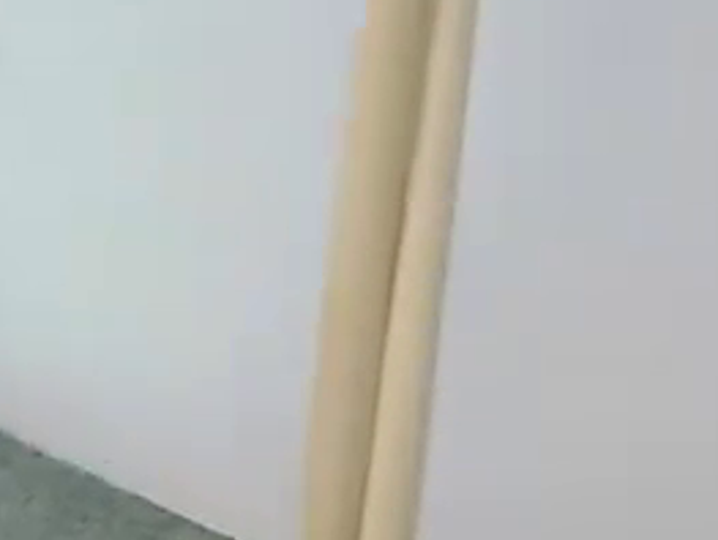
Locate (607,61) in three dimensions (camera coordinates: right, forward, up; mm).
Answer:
(94, 476, 79)

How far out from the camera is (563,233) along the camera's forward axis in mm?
513

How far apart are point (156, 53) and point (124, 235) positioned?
0.350 ft

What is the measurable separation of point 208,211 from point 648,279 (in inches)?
9.08

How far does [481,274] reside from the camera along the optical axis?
54.3cm

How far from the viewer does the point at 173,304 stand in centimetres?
66.0

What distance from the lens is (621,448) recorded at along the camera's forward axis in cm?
53.0

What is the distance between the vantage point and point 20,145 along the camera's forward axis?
680 mm

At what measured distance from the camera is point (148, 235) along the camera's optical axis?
651mm

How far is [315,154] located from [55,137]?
16.6 cm

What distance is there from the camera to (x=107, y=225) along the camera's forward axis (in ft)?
2.18

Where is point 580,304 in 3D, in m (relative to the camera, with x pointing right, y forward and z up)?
(0.094, 0.519, -0.014)

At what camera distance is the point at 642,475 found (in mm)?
528

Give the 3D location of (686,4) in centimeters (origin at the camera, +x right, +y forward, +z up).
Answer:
(11.8, 45.1, 9.5)

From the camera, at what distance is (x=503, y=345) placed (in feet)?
1.80
